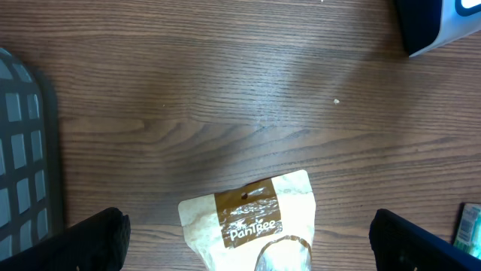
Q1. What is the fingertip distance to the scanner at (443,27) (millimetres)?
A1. 256 mm

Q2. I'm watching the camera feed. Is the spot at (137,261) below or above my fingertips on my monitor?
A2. below

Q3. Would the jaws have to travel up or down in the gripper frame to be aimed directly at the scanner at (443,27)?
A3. up

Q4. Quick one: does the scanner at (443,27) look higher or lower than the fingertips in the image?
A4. higher

